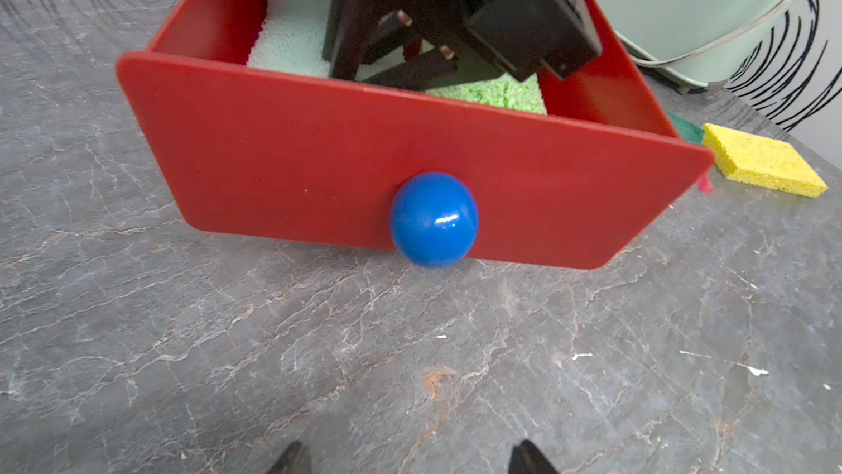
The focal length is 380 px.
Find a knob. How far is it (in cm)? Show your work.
Pixel: (433, 218)
Opposite edges: (389, 219), (479, 219)
Size in pixels = 479 − 389 = 90 px
Real size ≈ 2.9 cm
Distance from the camera = focal length × real size / size in pixels = 380 × 2.9 / 90 = 12.2 cm
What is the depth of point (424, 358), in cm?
21.3
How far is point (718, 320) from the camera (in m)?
0.281
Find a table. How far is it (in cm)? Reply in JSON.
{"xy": [50, 340], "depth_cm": 17.8}
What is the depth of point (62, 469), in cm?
15.2
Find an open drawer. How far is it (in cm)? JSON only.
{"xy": [316, 149], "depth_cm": 11.9}
